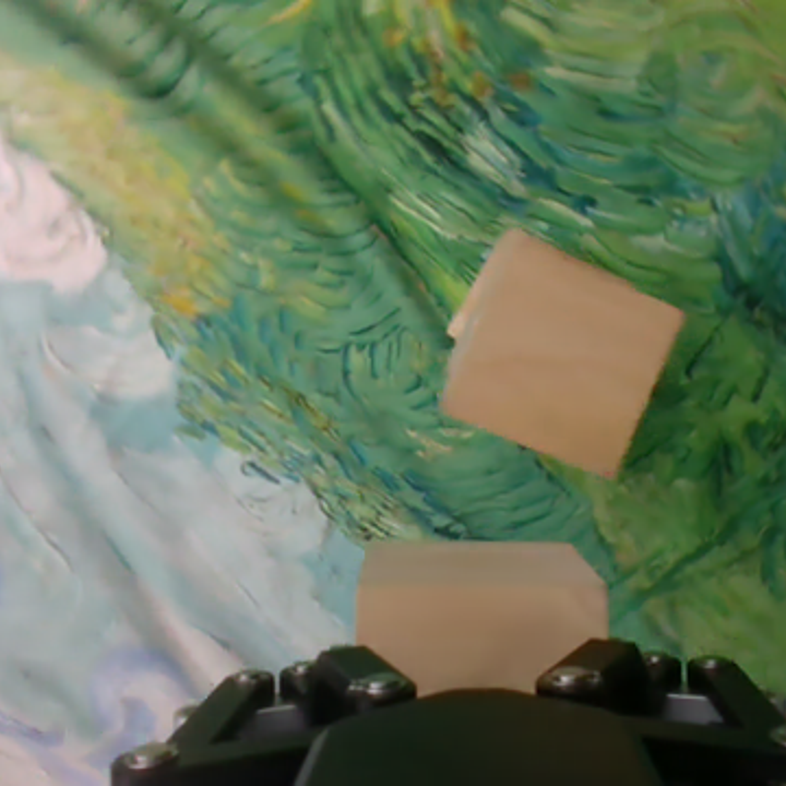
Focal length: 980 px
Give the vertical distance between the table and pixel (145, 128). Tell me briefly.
It's 0.0 centimetres up.
